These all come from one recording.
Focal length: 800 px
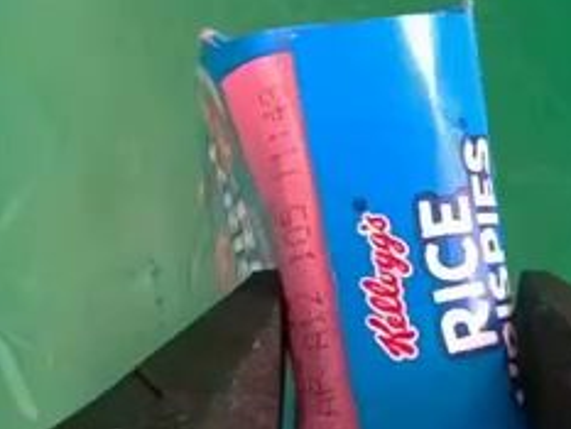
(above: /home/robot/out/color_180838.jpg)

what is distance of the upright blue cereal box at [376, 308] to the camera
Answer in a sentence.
The camera is separated from the upright blue cereal box at [376, 308] by 3.9 inches.

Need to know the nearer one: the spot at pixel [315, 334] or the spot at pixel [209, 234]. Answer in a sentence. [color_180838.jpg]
Between the spot at pixel [315, 334] and the spot at pixel [209, 234], the one that comes first in depth is the spot at pixel [315, 334].

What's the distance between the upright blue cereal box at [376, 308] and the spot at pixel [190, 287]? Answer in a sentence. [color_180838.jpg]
The spot at pixel [190, 287] lies at a distance from the upright blue cereal box at [376, 308] of about 5.4 inches.

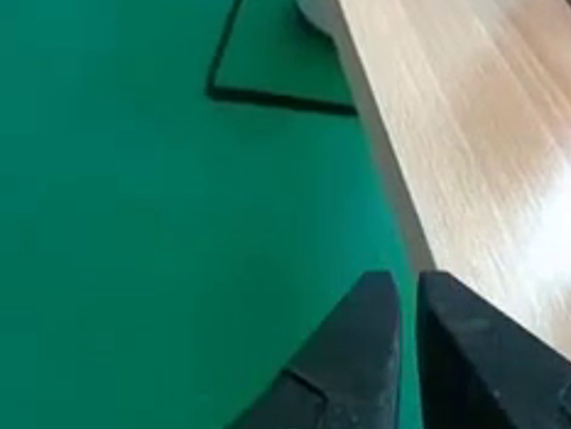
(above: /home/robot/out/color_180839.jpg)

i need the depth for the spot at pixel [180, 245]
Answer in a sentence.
The picture puts the spot at pixel [180, 245] at a depth of 15.2 inches.

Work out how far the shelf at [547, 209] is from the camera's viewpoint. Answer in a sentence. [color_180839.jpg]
From where the picture was taken, the shelf at [547, 209] is about 9.8 inches away.

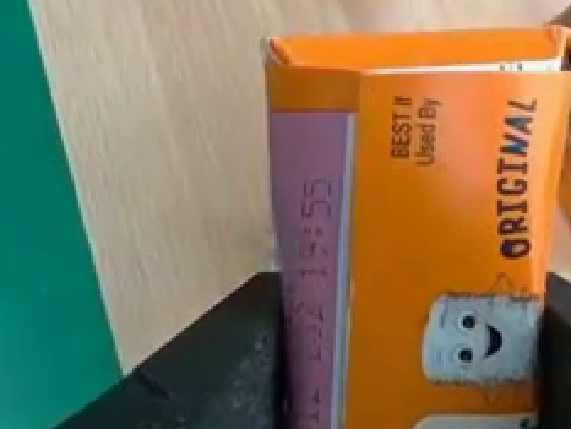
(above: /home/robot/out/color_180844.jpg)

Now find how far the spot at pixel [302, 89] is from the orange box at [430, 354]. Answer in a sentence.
The distance of the orange box at [430, 354] from the spot at pixel [302, 89] is about 1.3 inches.

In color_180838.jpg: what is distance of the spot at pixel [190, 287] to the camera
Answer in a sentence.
The spot at pixel [190, 287] has a depth from the camera of 9.0 inches.

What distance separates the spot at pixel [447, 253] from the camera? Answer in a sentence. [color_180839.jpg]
The depth of the spot at pixel [447, 253] is 8.6 inches.

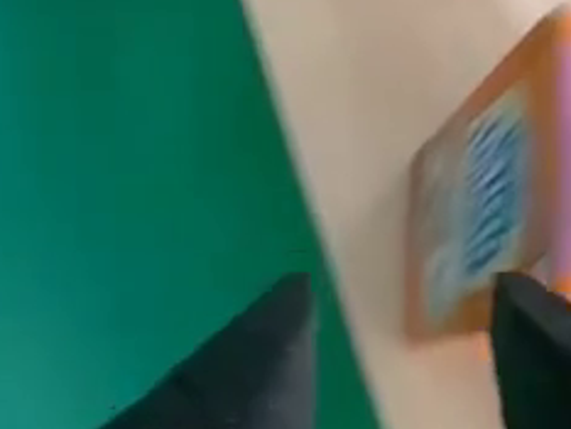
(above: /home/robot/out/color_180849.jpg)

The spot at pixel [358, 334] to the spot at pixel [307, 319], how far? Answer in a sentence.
The spot at pixel [358, 334] and the spot at pixel [307, 319] sit about 7.5 inches from each other.

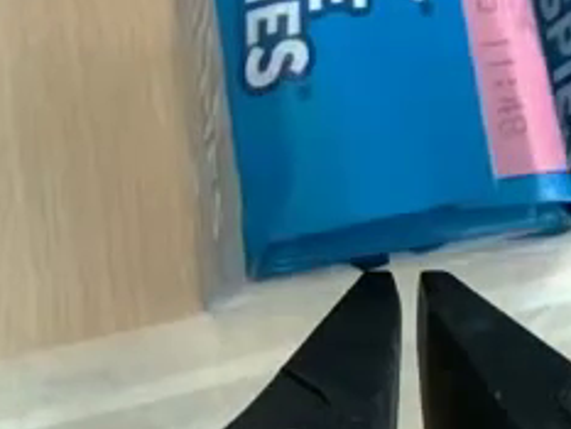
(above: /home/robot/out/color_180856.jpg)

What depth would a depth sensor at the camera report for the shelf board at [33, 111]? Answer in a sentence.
The shelf board at [33, 111] sits 8.2 inches from the camera.

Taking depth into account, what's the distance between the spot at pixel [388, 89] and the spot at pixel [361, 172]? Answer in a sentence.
The real-world distance between the spot at pixel [388, 89] and the spot at pixel [361, 172] is approximately 0.4 inches.

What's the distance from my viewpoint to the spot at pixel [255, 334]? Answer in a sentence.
The spot at pixel [255, 334] sits 8.1 inches from the camera.

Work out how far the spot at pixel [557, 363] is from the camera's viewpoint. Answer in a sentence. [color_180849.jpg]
Measured from the camera, the spot at pixel [557, 363] is 3.2 inches away.

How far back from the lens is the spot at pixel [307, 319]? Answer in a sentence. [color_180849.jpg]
In camera coordinates, the spot at pixel [307, 319] has a depth of 3.6 inches.

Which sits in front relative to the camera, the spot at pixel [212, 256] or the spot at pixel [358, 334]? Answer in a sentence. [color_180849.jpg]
The nearer to the camera, of the spot at pixel [212, 256] and the spot at pixel [358, 334], is the spot at pixel [358, 334].

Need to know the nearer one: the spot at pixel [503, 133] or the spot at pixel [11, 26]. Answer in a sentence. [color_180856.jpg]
When the spot at pixel [503, 133] and the spot at pixel [11, 26] are compared by distance to the camera, the closer is the spot at pixel [503, 133].

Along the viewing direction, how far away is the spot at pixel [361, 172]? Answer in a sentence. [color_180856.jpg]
The depth of the spot at pixel [361, 172] is 3.5 inches.

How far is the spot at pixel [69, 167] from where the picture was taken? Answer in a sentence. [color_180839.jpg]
The spot at pixel [69, 167] is at a depth of 15.6 inches.

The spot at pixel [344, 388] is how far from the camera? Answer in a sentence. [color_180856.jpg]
Looking through the camera, the spot at pixel [344, 388] is about 2.8 inches away.

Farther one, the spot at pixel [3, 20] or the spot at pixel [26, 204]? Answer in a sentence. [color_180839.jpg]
Of the pair the spot at pixel [3, 20] and the spot at pixel [26, 204], the one farther out is the spot at pixel [3, 20].

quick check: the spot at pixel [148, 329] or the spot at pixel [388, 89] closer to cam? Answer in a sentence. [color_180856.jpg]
Of the spot at pixel [148, 329] and the spot at pixel [388, 89], the camera is closer to the spot at pixel [388, 89].

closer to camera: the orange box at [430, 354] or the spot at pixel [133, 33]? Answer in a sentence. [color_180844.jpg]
Of the orange box at [430, 354] and the spot at pixel [133, 33], nearest the camera position is the orange box at [430, 354].

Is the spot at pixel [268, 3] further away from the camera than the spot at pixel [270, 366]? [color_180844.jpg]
Yes

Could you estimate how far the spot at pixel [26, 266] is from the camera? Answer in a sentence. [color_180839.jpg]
The range from the camera to the spot at pixel [26, 266] is 13.8 inches.

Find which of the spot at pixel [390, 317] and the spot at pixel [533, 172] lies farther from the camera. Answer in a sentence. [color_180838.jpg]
Given the spot at pixel [390, 317] and the spot at pixel [533, 172], the farther one from the lens is the spot at pixel [533, 172].

